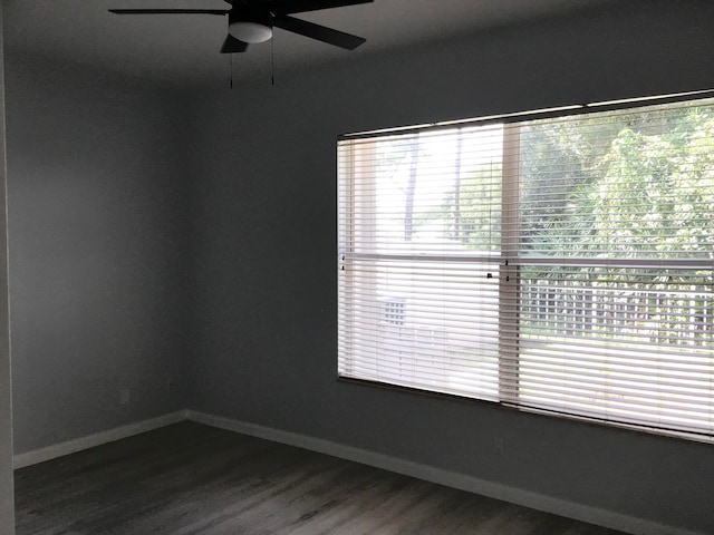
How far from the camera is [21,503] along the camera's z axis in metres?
3.59

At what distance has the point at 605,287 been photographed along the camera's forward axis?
10.7ft

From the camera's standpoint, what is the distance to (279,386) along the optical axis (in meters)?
4.66

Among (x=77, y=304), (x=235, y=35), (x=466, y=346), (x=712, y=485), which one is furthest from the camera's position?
(x=77, y=304)

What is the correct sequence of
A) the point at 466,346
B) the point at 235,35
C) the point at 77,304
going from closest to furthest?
the point at 235,35
the point at 466,346
the point at 77,304

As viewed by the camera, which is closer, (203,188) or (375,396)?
(375,396)

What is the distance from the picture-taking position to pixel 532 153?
3.48m

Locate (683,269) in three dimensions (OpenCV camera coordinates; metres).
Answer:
(1.59, 0.01, 3.05)

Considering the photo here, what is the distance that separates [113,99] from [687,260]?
3939mm

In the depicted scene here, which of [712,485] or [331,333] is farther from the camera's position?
[331,333]

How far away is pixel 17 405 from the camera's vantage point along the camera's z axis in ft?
13.5

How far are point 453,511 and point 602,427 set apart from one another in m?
0.93

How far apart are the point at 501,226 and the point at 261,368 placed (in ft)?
7.18

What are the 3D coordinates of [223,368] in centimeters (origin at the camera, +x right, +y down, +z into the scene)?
(-106, 81, 500)

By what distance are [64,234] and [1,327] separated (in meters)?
1.48

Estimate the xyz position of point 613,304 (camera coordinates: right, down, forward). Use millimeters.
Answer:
(1322, 193, 3232)

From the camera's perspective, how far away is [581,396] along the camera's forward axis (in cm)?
334

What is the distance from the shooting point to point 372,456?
4164 mm

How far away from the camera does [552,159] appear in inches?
134

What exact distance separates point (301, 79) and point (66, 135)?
5.48ft

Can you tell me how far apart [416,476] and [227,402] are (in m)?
1.77

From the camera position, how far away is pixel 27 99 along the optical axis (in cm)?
410
